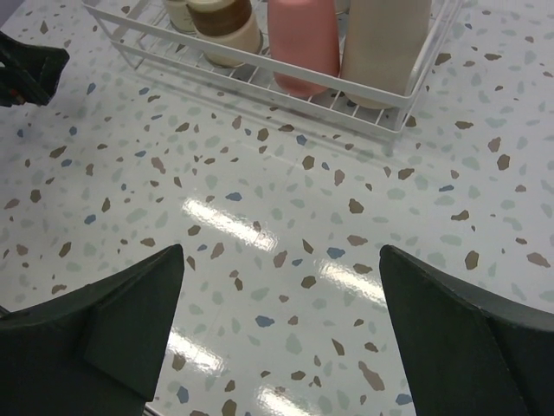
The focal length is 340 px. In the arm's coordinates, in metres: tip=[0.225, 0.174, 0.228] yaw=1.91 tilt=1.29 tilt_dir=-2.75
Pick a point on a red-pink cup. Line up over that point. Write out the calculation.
Red-pink cup: pixel (303, 30)
Spot straight below the gripper: (316, 314)
Error right in the image ≈ 0.005 m, after correcting for the viewing angle (in raw pixels, the point is left of the landing spot)
Error up in the image ≈ 0.238 m
Image right, in the arm's axes = (cos(yaw), sin(yaw)) = (cos(1.91), sin(1.91)) = (-0.333, 0.943)
Image up, in the arm's axes = (-sin(yaw), cos(yaw)) = (-0.943, -0.333)
Move = error right × image right + error up × image up = 0.005 × (-0.333, 0.943) + 0.238 × (-0.943, -0.333) = (-0.226, -0.075) m
Goal = tip + move = (0.225, 0.174) + (-0.226, -0.075) = (-0.001, 0.099) m
Distance to move = √((-0.226)² + (-0.075)²) = 0.238 m
Lined up before the move (within 0.02 m)? 0.238 ≥ 0.02, so no
